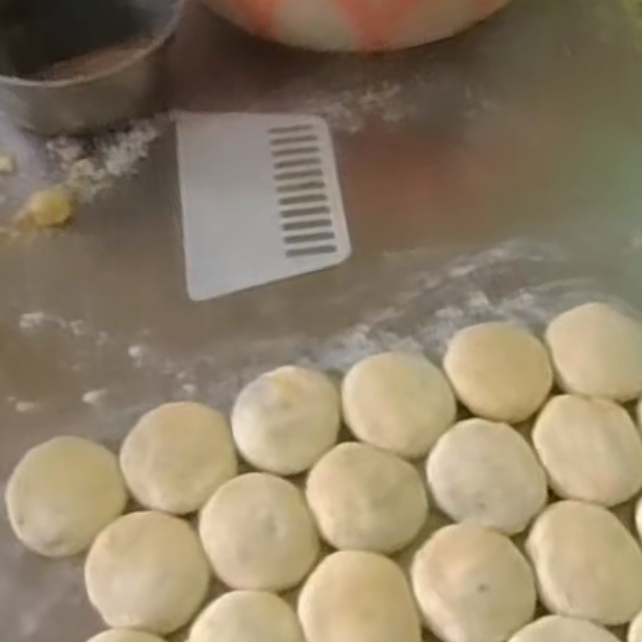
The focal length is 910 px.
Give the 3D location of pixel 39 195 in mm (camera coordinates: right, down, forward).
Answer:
(-201, -90, 640)

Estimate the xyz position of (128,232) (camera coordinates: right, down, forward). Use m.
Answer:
(-0.136, -0.062, 0.634)

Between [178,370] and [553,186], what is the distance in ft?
0.987

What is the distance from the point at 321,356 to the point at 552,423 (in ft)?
0.480

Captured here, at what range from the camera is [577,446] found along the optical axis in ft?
1.735

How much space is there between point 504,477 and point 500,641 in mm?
87

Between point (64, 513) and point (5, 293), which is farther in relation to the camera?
point (5, 293)

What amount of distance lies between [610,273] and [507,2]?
25.3cm

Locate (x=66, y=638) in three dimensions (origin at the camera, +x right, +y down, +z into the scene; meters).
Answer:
(-0.138, 0.172, 0.486)

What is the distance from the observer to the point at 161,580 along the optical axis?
1.613ft

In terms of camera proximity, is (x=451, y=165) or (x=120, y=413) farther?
(x=451, y=165)

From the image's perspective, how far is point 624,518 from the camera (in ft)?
1.729

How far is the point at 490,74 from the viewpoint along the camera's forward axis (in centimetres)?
71.6

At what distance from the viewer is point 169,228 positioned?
2.089 ft

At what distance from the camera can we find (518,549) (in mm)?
507

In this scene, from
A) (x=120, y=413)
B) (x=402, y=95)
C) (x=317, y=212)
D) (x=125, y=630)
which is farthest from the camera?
(x=402, y=95)

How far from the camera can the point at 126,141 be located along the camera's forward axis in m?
0.676

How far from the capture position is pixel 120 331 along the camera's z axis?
0.594m

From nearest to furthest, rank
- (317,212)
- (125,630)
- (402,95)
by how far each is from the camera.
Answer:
(125,630) → (317,212) → (402,95)

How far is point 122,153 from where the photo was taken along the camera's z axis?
671mm

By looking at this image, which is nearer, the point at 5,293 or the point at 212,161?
the point at 5,293

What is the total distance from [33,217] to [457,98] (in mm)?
331

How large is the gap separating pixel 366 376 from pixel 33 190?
284mm
